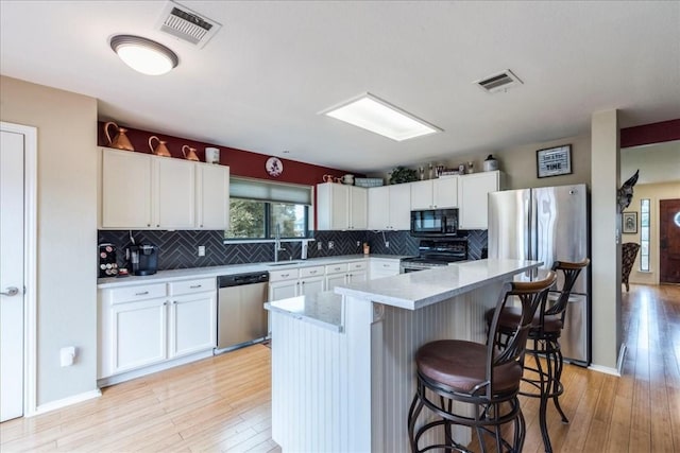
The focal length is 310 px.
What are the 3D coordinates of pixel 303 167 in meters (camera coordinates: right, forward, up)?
(-0.59, 5.01, 0.95)

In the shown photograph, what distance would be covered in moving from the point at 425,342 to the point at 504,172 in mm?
3372

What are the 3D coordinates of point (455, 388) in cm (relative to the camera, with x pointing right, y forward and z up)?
(49, 134, -70)

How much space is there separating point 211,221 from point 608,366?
14.3 ft

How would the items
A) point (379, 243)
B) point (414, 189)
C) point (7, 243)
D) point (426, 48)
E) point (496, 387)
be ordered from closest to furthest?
point (496, 387) → point (426, 48) → point (7, 243) → point (414, 189) → point (379, 243)

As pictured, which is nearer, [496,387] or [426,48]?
[496,387]

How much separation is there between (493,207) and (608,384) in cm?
198

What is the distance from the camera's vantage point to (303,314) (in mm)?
1697

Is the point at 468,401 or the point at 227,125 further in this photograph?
the point at 227,125

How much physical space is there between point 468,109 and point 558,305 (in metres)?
1.77

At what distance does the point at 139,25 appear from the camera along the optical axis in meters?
1.67

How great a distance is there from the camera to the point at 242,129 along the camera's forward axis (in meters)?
3.41

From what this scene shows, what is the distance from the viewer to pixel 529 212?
3451 millimetres

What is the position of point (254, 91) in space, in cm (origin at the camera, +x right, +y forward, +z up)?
(-67, 247, 106)

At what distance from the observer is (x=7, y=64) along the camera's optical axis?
206 cm

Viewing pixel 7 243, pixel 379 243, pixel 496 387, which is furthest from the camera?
pixel 379 243

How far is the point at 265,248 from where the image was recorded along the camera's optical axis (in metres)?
4.50

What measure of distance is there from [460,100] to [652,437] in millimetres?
2705

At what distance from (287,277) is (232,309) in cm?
79

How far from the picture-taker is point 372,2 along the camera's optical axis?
149 cm

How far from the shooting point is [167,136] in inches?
143

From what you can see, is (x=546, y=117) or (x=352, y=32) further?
(x=546, y=117)

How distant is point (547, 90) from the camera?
7.98 feet
